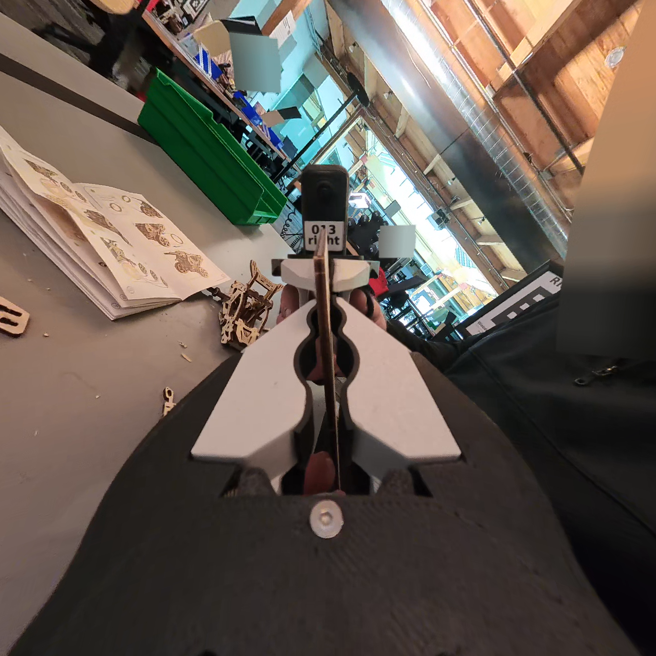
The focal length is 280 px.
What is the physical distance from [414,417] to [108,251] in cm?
27.7

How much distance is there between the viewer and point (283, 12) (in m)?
3.45

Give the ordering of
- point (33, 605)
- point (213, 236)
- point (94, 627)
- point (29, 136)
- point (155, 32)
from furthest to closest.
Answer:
point (155, 32), point (213, 236), point (29, 136), point (33, 605), point (94, 627)

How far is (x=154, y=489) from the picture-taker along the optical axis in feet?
0.19

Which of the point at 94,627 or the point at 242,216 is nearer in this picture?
the point at 94,627

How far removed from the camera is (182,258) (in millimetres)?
340

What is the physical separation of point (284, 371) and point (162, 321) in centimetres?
23.5

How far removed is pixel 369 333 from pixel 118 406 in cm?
18.9

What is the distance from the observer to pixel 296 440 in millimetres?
69

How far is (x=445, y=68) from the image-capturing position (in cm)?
308.3

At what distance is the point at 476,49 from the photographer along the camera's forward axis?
3280 mm

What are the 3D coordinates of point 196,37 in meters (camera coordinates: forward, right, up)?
(2.007, -0.958, 2.122)

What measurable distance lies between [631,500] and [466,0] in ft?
13.37

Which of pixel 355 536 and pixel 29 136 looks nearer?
pixel 355 536

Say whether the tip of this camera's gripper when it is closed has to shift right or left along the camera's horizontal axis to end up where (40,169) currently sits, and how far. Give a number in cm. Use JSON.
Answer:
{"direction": "left", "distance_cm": 24.8}

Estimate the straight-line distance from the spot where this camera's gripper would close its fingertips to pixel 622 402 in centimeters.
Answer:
22.2

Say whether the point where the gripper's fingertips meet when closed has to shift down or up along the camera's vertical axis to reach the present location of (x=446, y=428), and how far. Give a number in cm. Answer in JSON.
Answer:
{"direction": "down", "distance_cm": 4.1}

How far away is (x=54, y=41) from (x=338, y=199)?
354.1 centimetres

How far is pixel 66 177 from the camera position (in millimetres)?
295

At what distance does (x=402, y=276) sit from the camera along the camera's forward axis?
4.51 metres

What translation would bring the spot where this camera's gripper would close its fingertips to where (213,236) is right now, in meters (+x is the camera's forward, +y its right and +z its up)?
(0.336, -0.203, 0.146)

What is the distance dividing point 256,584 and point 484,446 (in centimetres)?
5.4

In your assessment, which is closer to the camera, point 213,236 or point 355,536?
point 355,536

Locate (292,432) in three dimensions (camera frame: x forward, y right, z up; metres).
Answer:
(0.068, -0.009, -0.026)

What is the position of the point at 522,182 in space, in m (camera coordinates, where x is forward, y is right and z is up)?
(3.322, 2.353, 1.755)

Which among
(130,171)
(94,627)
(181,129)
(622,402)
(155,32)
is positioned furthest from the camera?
(155,32)

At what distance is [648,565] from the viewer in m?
0.14
